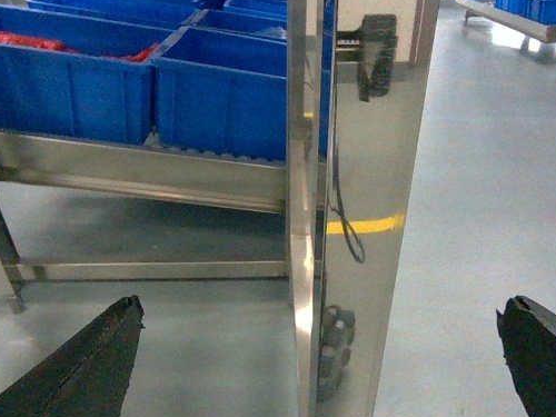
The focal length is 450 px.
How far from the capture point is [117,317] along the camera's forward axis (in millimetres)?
91

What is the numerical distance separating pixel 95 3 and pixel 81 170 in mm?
840

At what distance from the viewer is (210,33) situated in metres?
1.08

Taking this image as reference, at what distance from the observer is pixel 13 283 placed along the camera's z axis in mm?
861

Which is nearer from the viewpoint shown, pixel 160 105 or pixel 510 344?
pixel 510 344

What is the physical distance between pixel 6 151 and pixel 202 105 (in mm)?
381

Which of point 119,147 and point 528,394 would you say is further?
point 119,147

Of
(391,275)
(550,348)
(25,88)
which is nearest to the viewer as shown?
(550,348)

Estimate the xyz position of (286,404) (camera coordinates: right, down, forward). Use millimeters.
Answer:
(14, 321, 722)

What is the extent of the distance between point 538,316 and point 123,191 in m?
0.88

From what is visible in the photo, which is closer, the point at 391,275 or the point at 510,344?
the point at 510,344

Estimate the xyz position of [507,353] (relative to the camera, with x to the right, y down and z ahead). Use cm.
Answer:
(5.0, 3.2, 9.7)

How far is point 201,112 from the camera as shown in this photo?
859mm

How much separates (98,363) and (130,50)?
114.0cm

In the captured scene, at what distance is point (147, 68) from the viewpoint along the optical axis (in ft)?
2.63

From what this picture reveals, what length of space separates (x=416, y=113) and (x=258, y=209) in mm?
734

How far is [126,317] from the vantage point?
3.70 inches

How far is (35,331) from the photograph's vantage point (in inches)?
33.57

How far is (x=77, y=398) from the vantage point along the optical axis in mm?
77

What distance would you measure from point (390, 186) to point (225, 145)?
2.386ft

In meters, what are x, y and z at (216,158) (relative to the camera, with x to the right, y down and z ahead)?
(-0.118, -0.097, 0.855)

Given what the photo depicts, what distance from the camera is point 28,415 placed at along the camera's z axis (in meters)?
0.07

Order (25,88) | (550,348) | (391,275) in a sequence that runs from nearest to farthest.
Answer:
(550,348) < (391,275) < (25,88)
